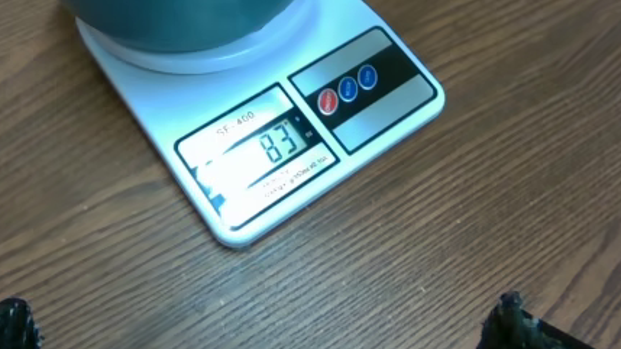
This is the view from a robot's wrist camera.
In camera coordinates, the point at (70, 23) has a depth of 11.3 inches.
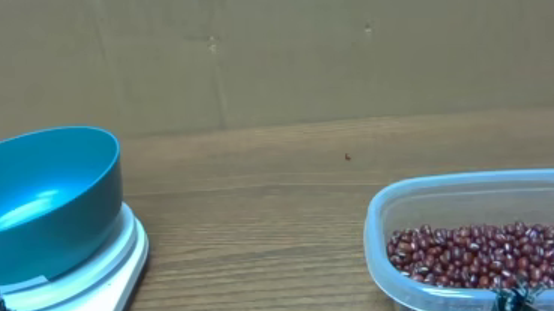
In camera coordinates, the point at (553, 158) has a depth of 18.9 inches.
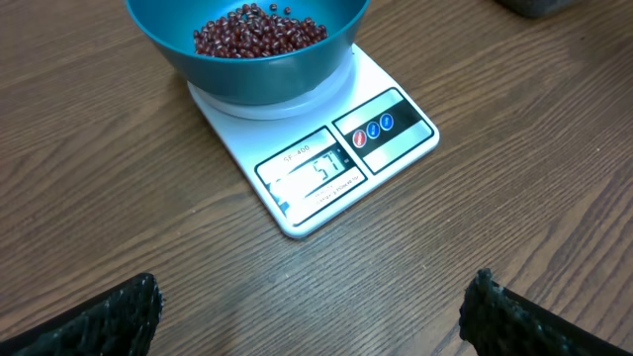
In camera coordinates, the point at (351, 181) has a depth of 9.5 inches.
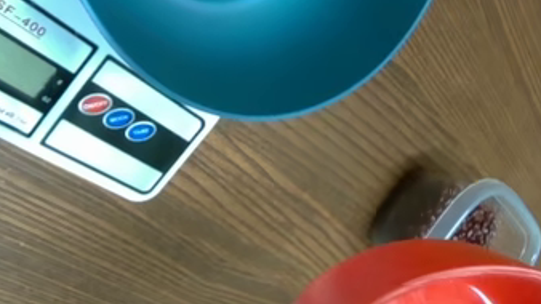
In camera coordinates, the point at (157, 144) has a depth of 11.2 inches.
